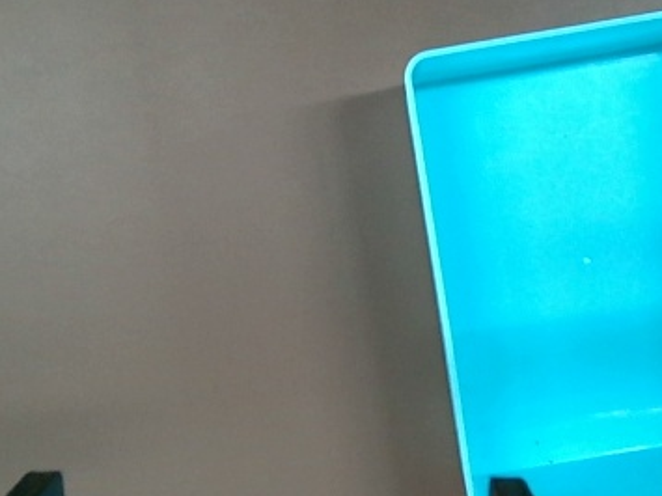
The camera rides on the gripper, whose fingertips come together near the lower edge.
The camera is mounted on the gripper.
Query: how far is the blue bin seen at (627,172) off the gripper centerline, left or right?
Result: right 229 mm
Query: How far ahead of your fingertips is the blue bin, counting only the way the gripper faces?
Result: 364 mm
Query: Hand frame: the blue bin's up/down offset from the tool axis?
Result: up 60 mm
